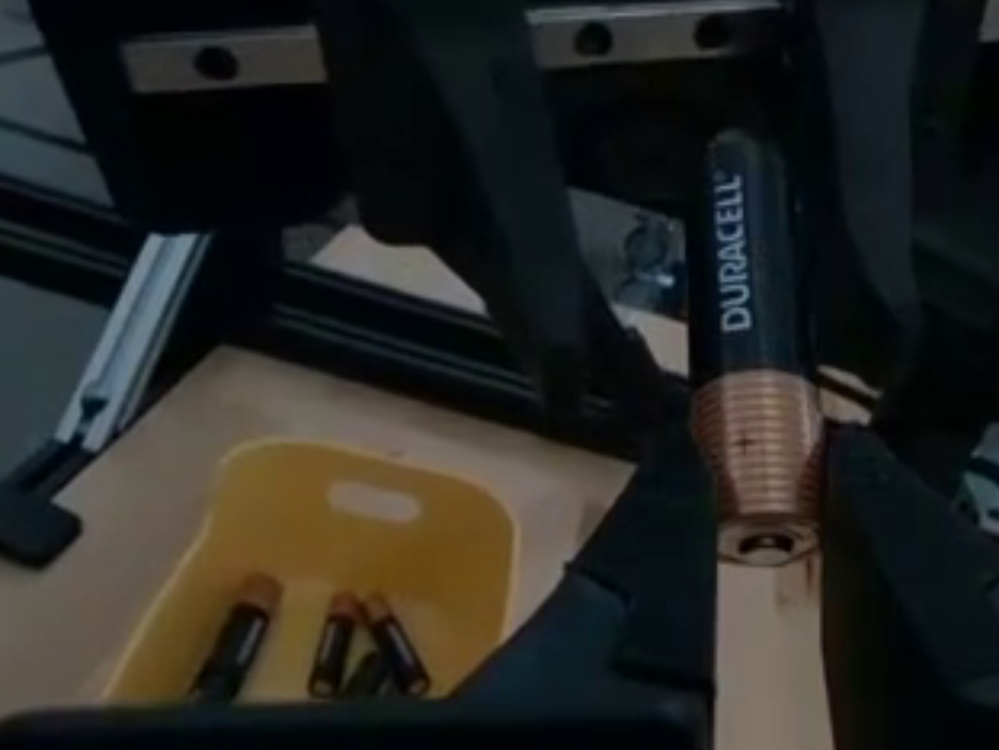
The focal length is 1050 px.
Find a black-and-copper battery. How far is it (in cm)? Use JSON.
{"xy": [757, 427], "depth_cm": 10.5}
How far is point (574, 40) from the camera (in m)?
0.168
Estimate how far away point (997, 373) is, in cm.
48.1
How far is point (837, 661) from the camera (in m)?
0.086
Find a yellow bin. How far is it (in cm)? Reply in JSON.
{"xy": [331, 520], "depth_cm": 37.0}
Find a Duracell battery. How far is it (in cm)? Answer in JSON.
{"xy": [244, 626], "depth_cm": 34.2}
